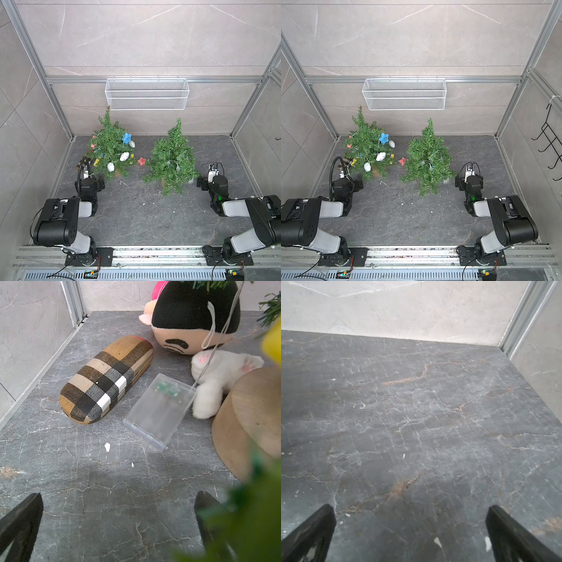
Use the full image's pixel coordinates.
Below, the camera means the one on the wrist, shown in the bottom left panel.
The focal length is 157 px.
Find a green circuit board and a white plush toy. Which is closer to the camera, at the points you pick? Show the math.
Green circuit board: at (166, 390), depth ≈ 20.9 cm
White plush toy: at (220, 378), depth ≈ 17.7 cm
Depths: 17.7 < 20.9
Closer: white plush toy
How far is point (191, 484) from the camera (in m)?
0.14
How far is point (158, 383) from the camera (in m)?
0.22
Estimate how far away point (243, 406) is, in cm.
13.2
